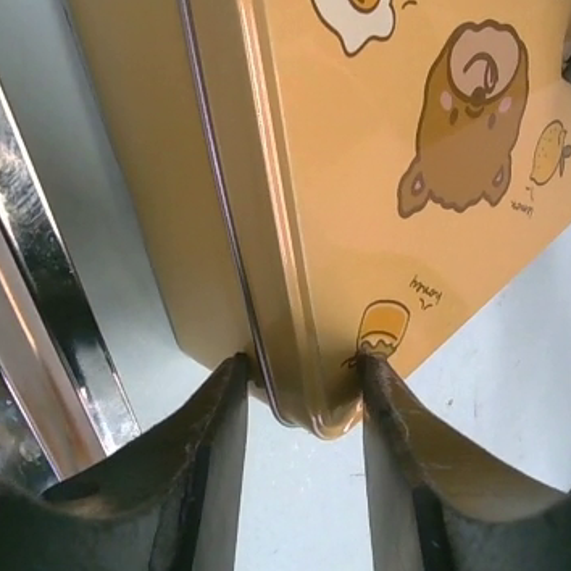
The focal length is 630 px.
end effector approach distance the yellow tin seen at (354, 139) (cm): 1.5
lateral correction for the yellow tin (cm; positive means left): -1.0
